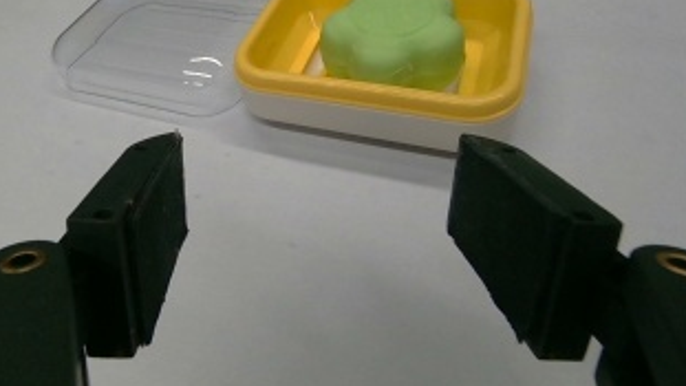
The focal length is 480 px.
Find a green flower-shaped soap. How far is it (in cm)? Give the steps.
Pixel: (391, 36)
Endpoints: (323, 25), (465, 43)
Size in the image = √((465 − 323)² + (43 − 25)²) = 143 px
Real size ≈ 6.3 cm
Depth = focal length × real size ÷ size in the image = 480 × 6.3 ÷ 143 = 21.1 cm
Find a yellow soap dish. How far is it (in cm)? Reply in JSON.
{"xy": [384, 102], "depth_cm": 20.0}
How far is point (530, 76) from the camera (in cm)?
23.9
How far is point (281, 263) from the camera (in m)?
0.196
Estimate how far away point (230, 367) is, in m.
0.172
